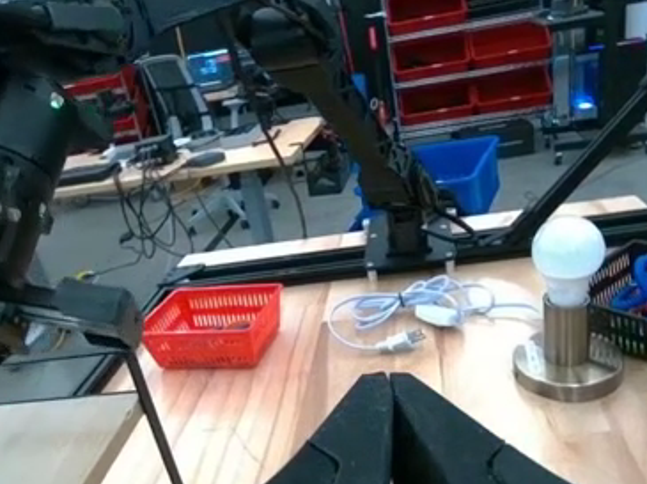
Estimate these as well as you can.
> After mirroring the image top-to-bottom, is the white bulb on the right or left side?
right
> To put the white bulb at the image centre by sliding the object itself, should it move right or left?
left
